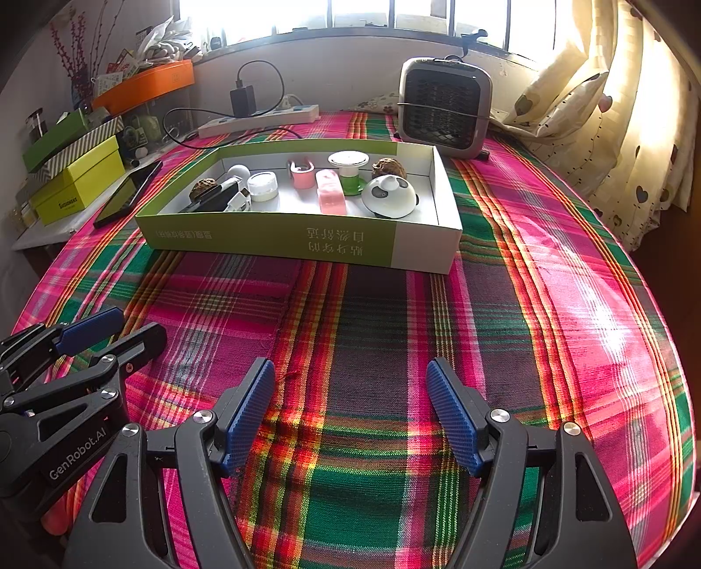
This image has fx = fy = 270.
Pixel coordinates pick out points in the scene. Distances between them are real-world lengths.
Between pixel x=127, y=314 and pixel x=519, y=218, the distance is 0.337 meters.
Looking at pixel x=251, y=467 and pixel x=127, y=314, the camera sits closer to pixel x=251, y=467.
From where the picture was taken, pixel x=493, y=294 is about 0.151 meters away.
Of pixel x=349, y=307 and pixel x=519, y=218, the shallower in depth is pixel x=349, y=307.
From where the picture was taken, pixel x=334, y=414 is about 0.109 meters away.
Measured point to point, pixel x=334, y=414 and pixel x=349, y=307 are 0.060 meters apart.
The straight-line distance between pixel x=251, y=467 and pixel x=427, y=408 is 0.081 meters.
